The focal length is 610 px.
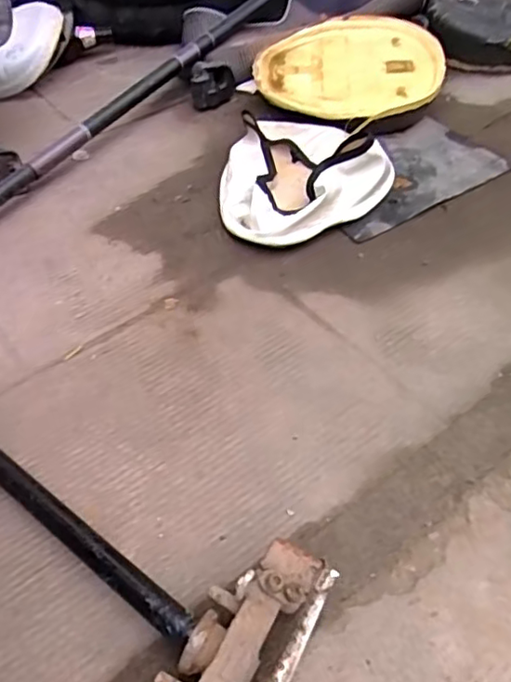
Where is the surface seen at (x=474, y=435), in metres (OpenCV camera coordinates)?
(0.216, 0.093, 0.608)

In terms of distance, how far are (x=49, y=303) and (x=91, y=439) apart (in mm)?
213

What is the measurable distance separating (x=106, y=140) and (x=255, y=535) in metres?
0.714

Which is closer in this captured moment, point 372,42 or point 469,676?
point 469,676

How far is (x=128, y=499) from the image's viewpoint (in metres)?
0.570

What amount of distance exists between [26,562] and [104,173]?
60.6 centimetres

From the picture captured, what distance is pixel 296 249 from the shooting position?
31.66 inches

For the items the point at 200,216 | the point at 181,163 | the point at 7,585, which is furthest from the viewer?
the point at 181,163

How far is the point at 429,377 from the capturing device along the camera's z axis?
2.183ft

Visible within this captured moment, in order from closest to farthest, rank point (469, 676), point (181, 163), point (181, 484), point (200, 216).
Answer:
point (469, 676) → point (181, 484) → point (200, 216) → point (181, 163)

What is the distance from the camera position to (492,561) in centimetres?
52.4

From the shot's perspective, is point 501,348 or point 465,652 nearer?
point 465,652

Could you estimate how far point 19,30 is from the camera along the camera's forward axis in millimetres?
1035

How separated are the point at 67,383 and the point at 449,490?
0.407 meters

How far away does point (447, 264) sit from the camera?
78.2cm

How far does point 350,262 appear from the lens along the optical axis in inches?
31.25

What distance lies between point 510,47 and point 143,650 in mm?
1128

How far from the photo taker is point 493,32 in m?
1.106

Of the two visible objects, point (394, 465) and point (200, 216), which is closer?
point (394, 465)

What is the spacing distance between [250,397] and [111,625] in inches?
10.13

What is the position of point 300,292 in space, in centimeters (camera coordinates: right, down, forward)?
(5.5, -6.0, 75.4)

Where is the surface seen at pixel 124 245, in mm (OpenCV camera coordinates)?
(-174, -127, 813)

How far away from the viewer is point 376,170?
0.839 m
